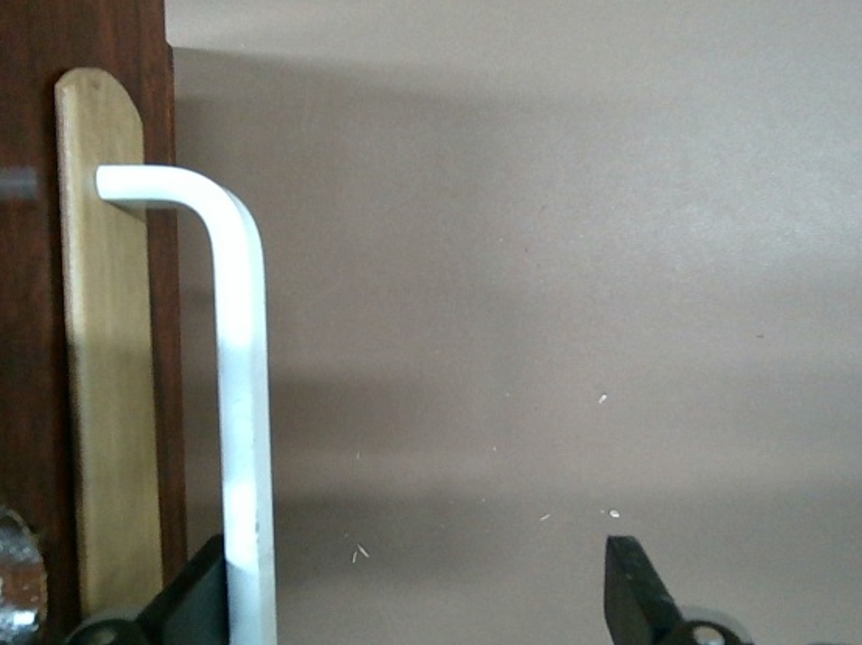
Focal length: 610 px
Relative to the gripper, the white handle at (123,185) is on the left.
